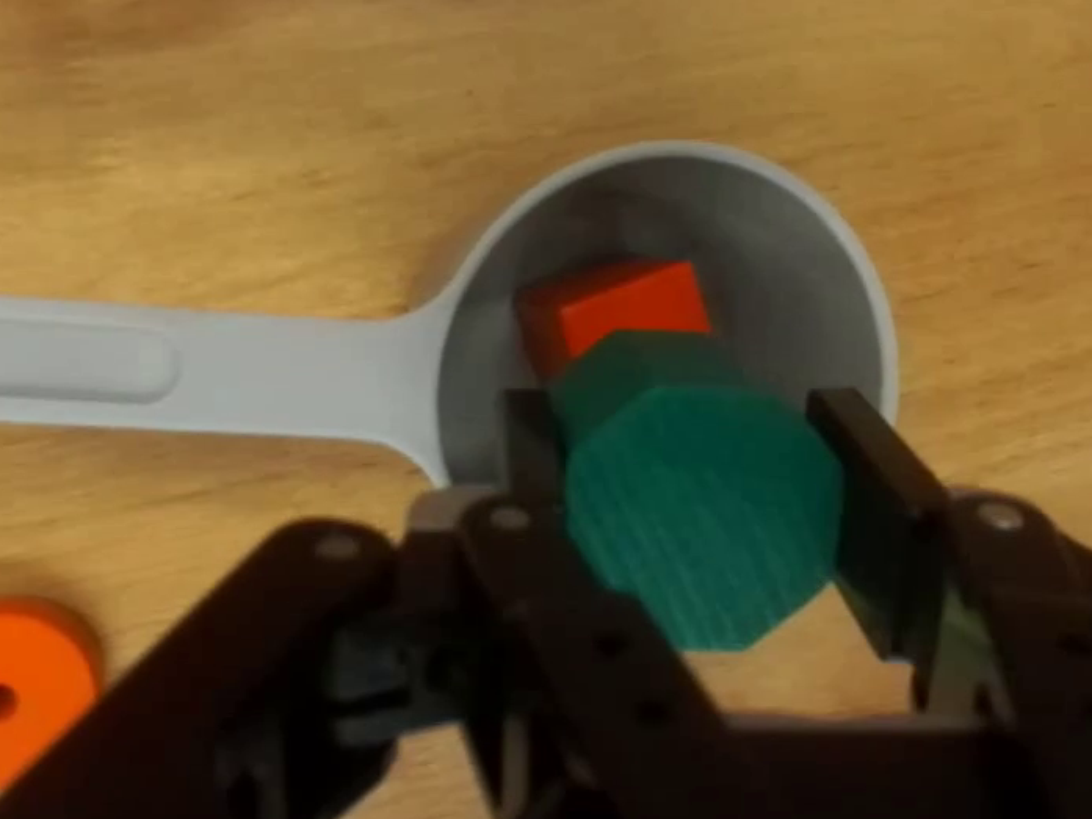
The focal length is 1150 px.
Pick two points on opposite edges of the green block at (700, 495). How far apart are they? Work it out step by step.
Physical size ≈ 4.9 cm
Endpoints: (569, 364), (807, 602)
Size in the image = √((807 - 569)² + (602 - 364)²) = 337 px
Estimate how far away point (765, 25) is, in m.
0.254
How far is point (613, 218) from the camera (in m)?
0.239
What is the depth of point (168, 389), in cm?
17.5
